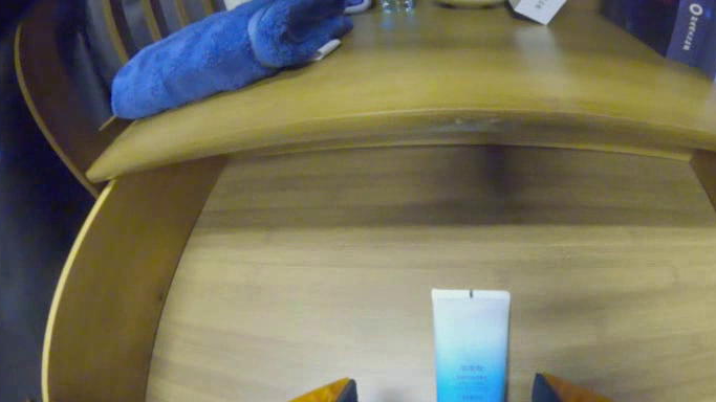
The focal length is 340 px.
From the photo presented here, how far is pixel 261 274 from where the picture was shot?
23.0 centimetres

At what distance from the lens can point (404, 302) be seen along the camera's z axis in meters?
0.193

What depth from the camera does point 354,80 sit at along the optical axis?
0.185 meters

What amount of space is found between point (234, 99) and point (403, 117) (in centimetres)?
12.0

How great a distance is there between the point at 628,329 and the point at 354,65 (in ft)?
0.828

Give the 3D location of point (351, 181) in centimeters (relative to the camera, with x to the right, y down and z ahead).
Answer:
(-0.5, -1.8, 27.4)

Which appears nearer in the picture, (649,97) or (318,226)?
(649,97)

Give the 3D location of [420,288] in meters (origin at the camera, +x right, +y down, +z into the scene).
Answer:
(0.037, 0.060, 0.196)

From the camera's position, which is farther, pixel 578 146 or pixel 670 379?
pixel 578 146

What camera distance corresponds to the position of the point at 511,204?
0.227 m

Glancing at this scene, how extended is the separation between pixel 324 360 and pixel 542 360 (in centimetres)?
12.4

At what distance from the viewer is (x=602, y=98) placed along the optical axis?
0.134m

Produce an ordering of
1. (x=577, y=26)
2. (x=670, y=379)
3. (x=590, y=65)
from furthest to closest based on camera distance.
1. (x=577, y=26)
2. (x=590, y=65)
3. (x=670, y=379)

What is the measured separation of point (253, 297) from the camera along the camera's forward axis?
218 millimetres

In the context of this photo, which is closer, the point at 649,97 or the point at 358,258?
the point at 649,97

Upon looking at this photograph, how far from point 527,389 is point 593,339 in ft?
0.175

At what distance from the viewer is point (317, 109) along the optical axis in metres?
0.168

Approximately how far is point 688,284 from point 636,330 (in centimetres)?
6.5

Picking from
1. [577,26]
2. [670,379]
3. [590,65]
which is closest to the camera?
[670,379]

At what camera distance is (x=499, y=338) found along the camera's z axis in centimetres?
14.2

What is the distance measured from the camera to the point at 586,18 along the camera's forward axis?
0.261 meters

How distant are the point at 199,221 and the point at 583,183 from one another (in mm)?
322

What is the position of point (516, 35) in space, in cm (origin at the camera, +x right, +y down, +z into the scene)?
(10.7, -15.3, 21.5)
